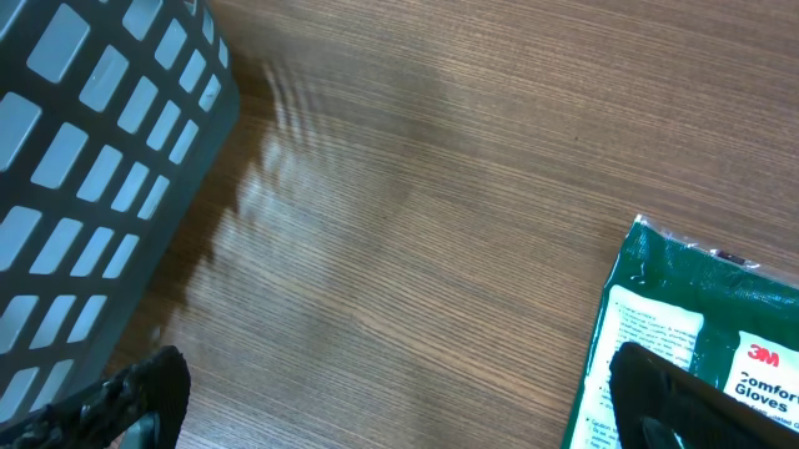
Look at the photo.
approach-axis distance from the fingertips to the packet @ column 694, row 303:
0.120 meters
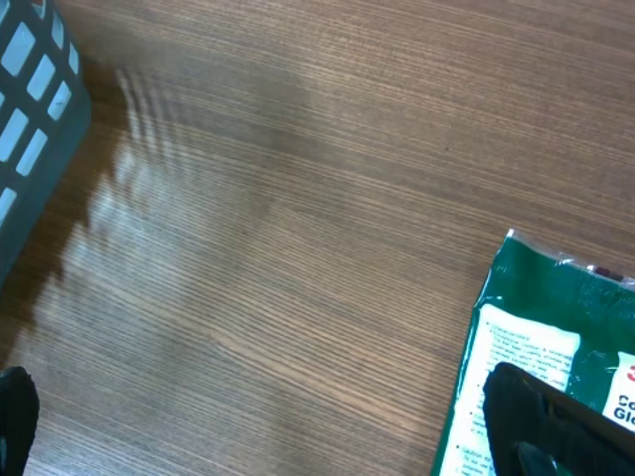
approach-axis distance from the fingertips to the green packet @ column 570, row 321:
0.120 meters
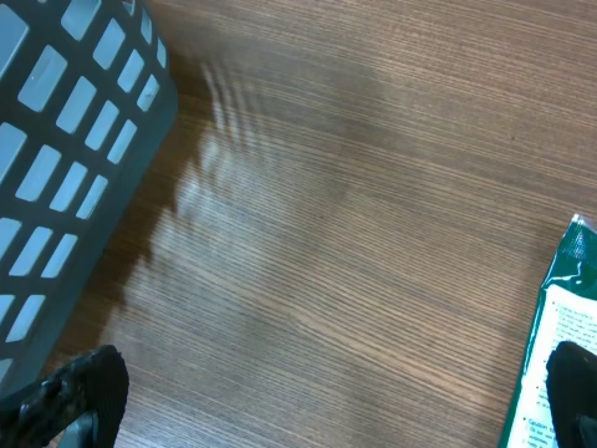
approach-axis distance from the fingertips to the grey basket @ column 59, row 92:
0.118 meters
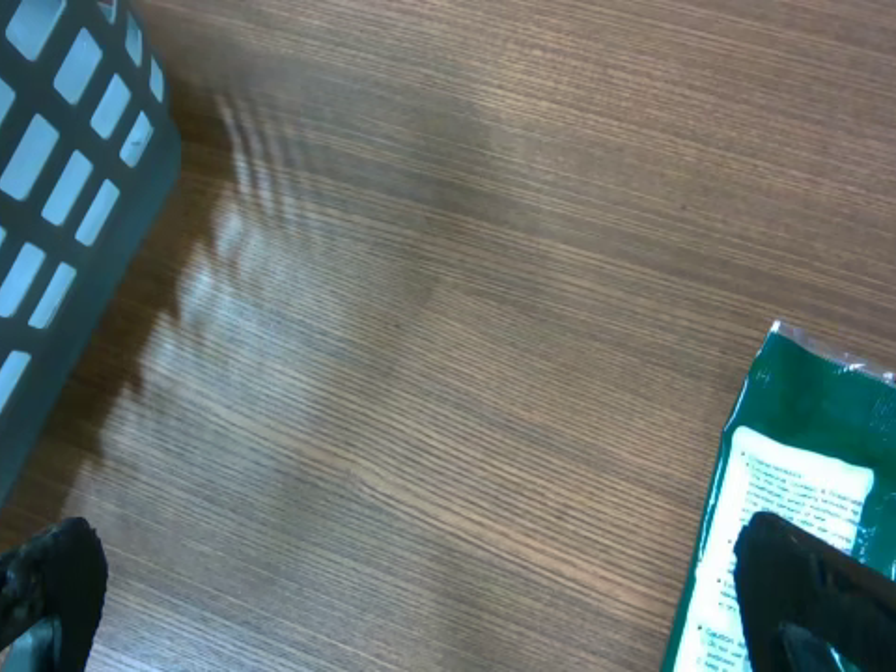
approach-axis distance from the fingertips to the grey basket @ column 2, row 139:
0.118 meters
